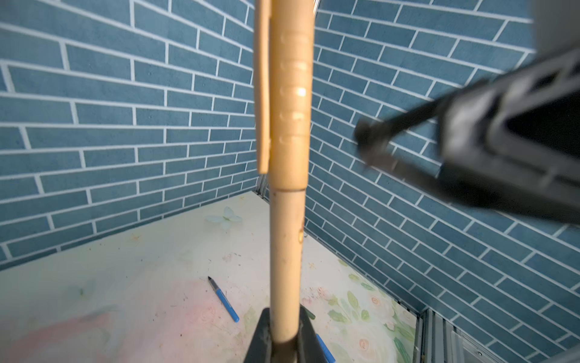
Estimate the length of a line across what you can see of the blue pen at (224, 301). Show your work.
Physical size ~ 12.1 cm
Edge pixels: (208, 276), (238, 321)
Size in the image = sqrt((238 - 208)**2 + (321 - 276)**2) = 54 px
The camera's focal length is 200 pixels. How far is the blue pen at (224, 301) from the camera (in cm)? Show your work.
Depth = focal length * physical size / size in the image = 200 * 12.1 / 54 = 44.8 cm
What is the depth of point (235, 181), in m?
0.778
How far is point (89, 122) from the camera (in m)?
0.372
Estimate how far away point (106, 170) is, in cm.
43.0
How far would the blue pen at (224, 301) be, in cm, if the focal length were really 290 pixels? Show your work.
Depth = focal length * physical size / size in the image = 290 * 12.1 / 54 = 65.0 cm
